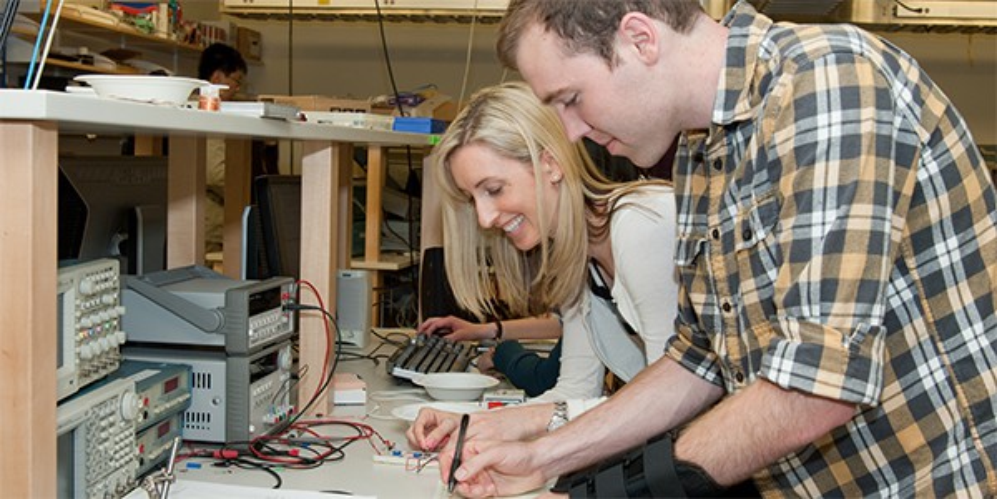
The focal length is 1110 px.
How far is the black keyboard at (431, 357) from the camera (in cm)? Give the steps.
Edges: (386, 363), (476, 349)
Real size ~ 19.9 cm
Size in pixels = sqrt((476 - 386)**2 + (363 - 349)**2) = 91 px
Depth = focal length * real size / size in pixels = 1110 * 19.9 / 91 = 242.7 cm
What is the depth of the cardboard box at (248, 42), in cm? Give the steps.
Edges: (248, 27), (248, 61)
Real size ~ 21.6 cm
Size in pixels = 61 - 27 = 34 px
Depth = focal length * real size / size in pixels = 1110 * 21.6 / 34 = 705.2 cm
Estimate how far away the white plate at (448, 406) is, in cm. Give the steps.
Edges: (391, 415), (479, 403)
Real size ~ 16.0 cm
Size in pixels = sqrt((479 - 391)**2 + (415 - 403)**2) = 89 px
Depth = focal length * real size / size in pixels = 1110 * 16.0 / 89 = 199.6 cm
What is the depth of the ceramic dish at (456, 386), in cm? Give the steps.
Edges: (414, 382), (499, 382)
Real size ~ 16.8 cm
Size in pixels = 499 - 414 = 85 px
Depth = focal length * real size / size in pixels = 1110 * 16.8 / 85 = 219.4 cm
